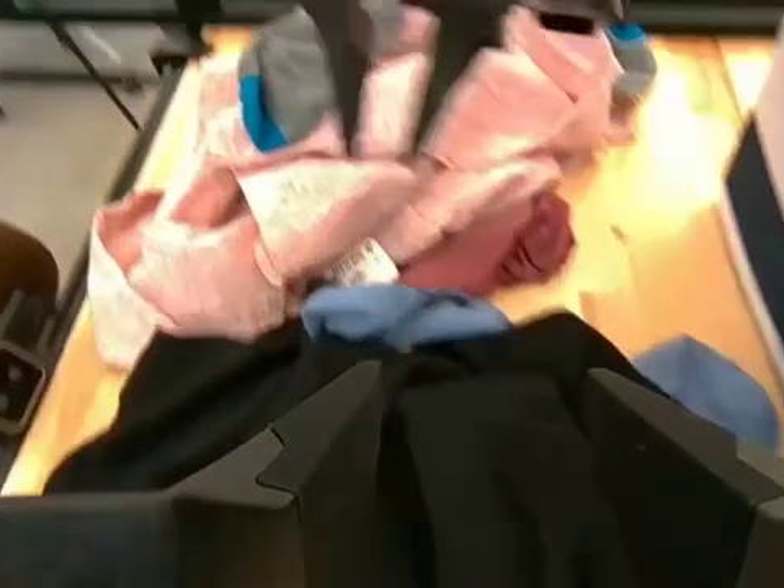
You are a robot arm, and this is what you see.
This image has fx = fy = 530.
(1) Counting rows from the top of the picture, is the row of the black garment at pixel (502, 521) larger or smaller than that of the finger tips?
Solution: The row number is larger for the black garment at pixel (502, 521).
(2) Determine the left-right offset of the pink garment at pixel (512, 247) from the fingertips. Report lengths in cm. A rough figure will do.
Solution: For the pink garment at pixel (512, 247): 4 centimeters to the right.
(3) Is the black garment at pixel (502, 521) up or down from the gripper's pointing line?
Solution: In the gripper's frame, the vertical direction toward the black garment at pixel (502, 521) is down.
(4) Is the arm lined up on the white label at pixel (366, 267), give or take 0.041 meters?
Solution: No.
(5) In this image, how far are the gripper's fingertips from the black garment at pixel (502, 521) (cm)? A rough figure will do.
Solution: approx 13 centimeters
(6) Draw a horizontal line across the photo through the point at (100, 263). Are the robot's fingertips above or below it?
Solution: The robot's fingertips appear below the point at (100, 263) in the photo.
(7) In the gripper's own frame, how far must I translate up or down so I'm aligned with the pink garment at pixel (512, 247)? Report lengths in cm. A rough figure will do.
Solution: The gripper's vertical error to the pink garment at pixel (512, 247), expressed in its own frame, is 5 centimeters down.
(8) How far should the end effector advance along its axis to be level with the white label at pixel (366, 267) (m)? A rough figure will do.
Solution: About 0.25 meters.
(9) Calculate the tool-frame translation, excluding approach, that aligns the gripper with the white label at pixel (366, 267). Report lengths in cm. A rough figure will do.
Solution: In the gripper frame, pointing the fingers straight at the white label at pixel (366, 267) calls for a shift of 6 centimeters to the left and 5 centimeters down.
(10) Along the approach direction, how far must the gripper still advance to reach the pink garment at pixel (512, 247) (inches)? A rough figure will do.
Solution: 11 inches from the fingertips.
